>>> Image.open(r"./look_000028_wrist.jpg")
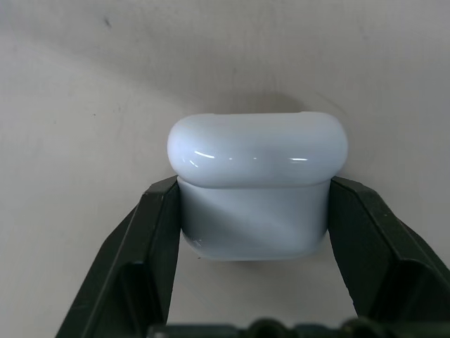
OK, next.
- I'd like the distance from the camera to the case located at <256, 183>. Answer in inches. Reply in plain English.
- Looks like 3.2in.
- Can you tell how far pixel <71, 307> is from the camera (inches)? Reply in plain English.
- It's about 2.2in away.
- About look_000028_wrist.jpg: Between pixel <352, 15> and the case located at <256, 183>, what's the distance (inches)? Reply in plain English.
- About 2.6in, straight-line.
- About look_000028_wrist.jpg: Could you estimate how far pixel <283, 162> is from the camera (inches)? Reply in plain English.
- It's 3.0in away.
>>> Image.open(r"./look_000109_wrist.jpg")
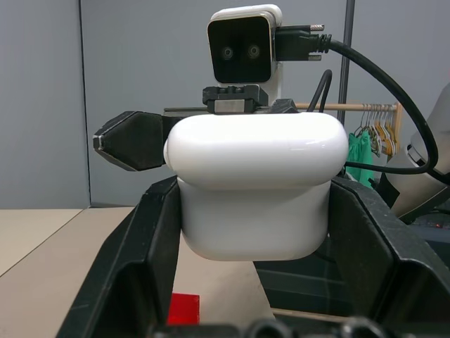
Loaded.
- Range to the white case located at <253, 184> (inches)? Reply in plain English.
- That's 3.1in.
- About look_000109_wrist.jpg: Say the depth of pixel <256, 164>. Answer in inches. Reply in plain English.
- Around 3.0in.
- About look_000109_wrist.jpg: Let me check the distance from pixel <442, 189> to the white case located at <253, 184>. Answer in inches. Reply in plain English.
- Roughly 11.0in in a straight line.
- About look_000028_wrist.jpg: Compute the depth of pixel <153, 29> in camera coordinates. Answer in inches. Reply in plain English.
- It's 3.8in away.
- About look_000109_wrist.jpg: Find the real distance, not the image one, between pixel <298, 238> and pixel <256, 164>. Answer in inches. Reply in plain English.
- Looks like 1.2in.
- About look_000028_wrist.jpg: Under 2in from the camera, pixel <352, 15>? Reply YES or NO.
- NO
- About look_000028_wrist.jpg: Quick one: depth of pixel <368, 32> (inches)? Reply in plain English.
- Depth: 3.6in.
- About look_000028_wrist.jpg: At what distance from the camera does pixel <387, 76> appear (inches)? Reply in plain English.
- I'd estimate 3.6in.
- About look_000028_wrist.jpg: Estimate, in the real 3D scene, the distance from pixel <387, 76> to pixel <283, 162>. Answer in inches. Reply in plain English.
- 2.0in
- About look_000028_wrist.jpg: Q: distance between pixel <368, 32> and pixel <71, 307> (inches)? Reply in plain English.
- My estimate is 4.5in.
